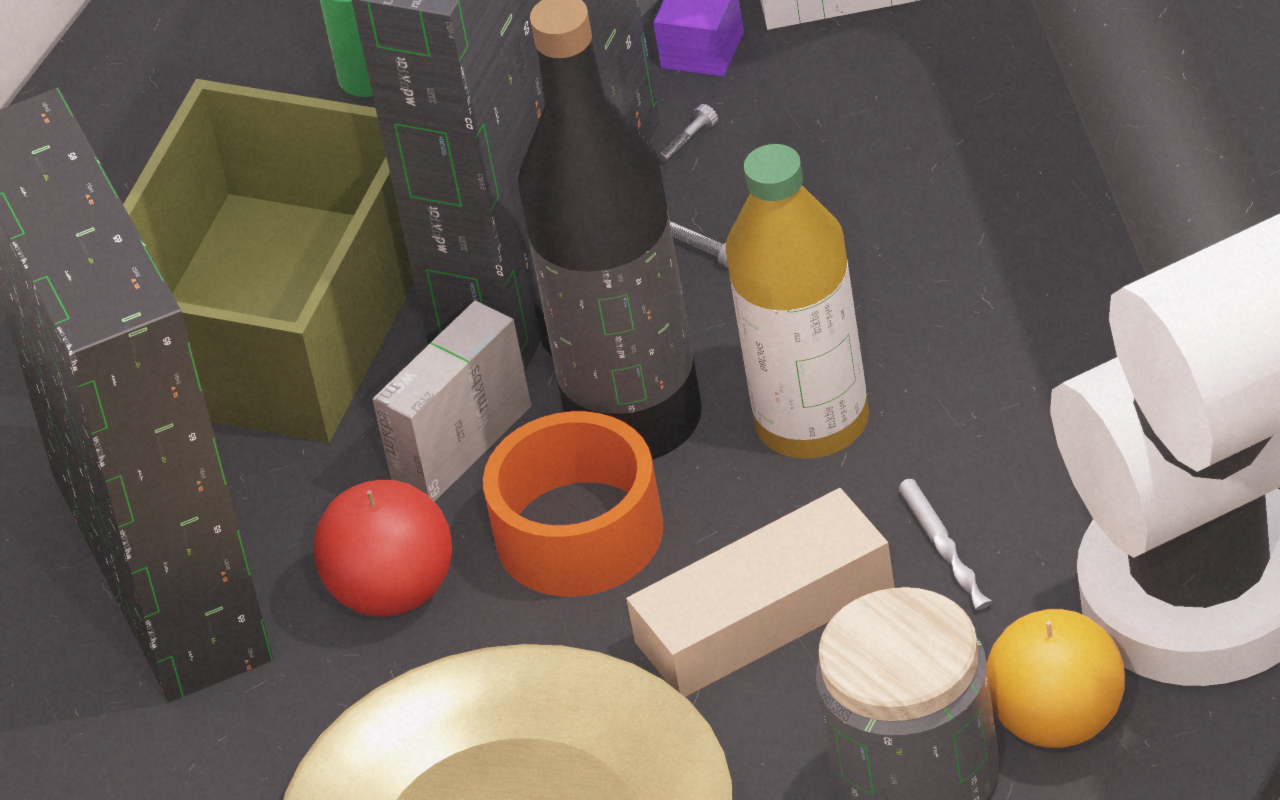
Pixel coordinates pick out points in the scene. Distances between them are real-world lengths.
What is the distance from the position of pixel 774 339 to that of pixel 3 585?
17.70 inches

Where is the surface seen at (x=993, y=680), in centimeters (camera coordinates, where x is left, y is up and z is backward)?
(-18.2, -14.4, -300.4)

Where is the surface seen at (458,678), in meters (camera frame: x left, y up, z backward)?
(0.096, -0.148, -3.094)

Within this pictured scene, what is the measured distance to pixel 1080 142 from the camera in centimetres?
334.0

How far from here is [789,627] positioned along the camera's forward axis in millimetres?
3097

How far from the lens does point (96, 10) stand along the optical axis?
3530 millimetres

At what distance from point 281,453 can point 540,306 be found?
0.544 ft

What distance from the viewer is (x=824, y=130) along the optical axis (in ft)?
11.07

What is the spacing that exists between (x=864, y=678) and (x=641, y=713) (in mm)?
168

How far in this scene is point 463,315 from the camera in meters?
3.21

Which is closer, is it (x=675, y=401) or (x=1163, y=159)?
(x=1163, y=159)

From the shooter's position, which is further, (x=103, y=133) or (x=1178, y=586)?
(x=103, y=133)

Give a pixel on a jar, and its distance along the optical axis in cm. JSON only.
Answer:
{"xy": [906, 700], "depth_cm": 292.8}

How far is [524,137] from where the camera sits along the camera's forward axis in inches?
126.15

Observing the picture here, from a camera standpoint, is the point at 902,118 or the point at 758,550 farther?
the point at 902,118

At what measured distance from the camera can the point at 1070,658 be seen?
298.7 cm

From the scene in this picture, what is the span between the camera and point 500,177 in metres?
3.18

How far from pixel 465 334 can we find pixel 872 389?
0.748 ft
